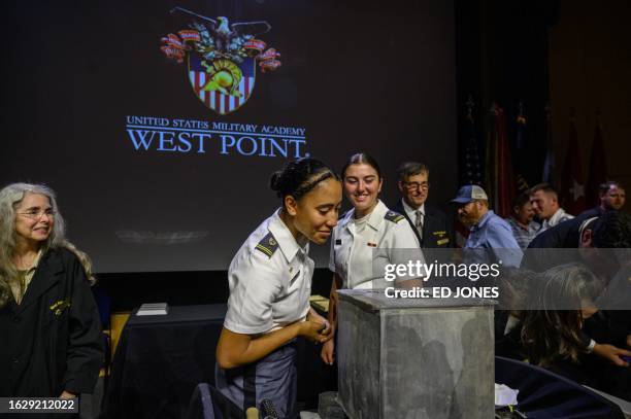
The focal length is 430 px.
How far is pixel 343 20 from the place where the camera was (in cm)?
414

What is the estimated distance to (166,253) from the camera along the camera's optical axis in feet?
11.6

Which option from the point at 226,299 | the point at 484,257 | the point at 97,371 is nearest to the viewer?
the point at 97,371

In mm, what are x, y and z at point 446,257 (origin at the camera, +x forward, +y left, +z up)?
(2865, -882, -325)

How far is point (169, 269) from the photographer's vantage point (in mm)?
3529

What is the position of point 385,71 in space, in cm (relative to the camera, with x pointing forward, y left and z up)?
(426, -69, 138)

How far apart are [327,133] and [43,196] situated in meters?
2.67

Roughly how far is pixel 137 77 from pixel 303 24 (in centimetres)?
158

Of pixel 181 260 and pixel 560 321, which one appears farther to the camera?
pixel 181 260

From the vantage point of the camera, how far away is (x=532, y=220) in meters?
4.55

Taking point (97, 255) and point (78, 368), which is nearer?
point (78, 368)

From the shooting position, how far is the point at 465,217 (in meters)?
3.44

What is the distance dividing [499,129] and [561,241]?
288cm

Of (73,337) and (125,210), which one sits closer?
(73,337)

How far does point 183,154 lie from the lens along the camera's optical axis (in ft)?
11.7

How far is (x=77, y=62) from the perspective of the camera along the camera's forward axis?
3.34m

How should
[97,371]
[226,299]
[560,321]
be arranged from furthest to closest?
[226,299]
[97,371]
[560,321]

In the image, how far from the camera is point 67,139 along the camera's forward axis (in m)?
3.29

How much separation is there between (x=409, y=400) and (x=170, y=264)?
10.2ft

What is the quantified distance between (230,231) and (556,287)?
2.70 meters

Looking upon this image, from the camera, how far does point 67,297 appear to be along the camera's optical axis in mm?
1750

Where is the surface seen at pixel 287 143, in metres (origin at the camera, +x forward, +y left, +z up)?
(3.89, 0.26, 0.60)

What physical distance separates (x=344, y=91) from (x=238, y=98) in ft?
3.40
